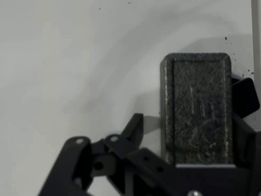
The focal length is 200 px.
depth of the duster at pixel (x=199, y=95): 15 cm
point (x=2, y=74) distance from the duster at pixel (x=199, y=95): 14 cm
Distance (point (x=223, y=89), point (x=179, y=148)): 6 cm
estimated depth of point (x=48, y=102): 14 cm
distance from camera to point (x=179, y=148): 15 cm
depth of point (x=89, y=118): 15 cm
range to point (x=89, y=9): 16 cm
